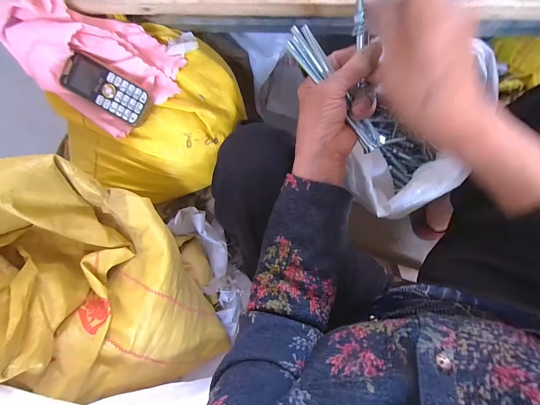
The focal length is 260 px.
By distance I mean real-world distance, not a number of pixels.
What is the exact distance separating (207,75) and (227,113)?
0.062m

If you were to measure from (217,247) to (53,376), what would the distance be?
28.5 cm

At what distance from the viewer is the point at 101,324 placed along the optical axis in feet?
1.038

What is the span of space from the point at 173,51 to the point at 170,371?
48.1 cm

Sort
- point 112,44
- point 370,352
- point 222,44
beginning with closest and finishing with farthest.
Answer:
point 370,352 < point 112,44 < point 222,44

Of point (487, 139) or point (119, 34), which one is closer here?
point (487, 139)

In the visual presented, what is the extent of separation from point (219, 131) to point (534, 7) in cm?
38.7

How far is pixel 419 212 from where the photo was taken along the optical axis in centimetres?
71.6

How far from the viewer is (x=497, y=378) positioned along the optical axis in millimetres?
168

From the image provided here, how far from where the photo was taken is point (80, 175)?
1.035 ft

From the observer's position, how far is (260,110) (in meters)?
0.602

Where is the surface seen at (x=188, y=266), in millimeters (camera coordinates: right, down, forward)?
(-150, 118, 474)

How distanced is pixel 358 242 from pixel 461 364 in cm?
56.1

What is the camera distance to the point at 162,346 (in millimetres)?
349

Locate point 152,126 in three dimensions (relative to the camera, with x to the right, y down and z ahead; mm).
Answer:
(-181, -117, 394)

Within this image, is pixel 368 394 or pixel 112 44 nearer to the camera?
pixel 368 394

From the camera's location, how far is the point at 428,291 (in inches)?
13.35

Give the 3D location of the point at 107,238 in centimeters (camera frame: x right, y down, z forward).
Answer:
(-22.8, 5.1, 36.1)

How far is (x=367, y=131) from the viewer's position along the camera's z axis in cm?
28.6

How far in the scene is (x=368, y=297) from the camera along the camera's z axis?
1.183ft

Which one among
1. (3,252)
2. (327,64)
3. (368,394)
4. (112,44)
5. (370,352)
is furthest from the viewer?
(112,44)

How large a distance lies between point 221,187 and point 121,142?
18.3 cm

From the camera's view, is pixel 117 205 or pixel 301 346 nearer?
pixel 301 346
